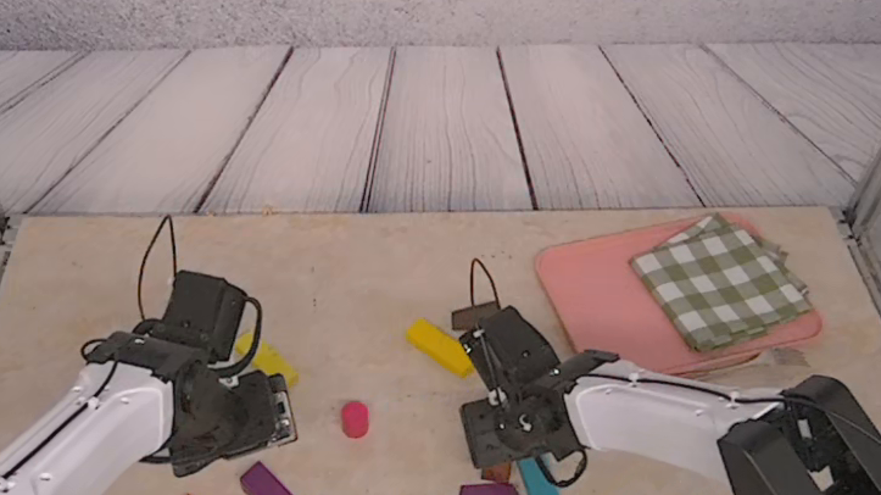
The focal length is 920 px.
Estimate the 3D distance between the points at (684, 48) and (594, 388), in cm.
55.3
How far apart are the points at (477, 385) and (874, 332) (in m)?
0.49
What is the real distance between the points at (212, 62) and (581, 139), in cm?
47.5
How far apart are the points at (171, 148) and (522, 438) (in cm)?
65.4
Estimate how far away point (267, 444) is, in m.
0.82
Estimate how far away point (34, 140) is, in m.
1.18
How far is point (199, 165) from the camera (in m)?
1.21
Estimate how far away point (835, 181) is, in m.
1.24
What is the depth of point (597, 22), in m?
1.06
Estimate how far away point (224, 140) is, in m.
1.18
